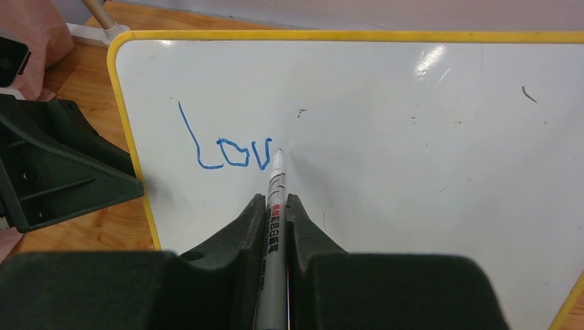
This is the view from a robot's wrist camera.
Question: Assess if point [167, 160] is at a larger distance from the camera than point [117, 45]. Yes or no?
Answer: Yes

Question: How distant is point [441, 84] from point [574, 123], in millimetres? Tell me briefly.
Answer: Just about 80 mm.

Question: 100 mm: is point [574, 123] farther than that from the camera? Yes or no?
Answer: Yes

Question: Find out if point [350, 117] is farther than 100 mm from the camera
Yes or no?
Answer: Yes

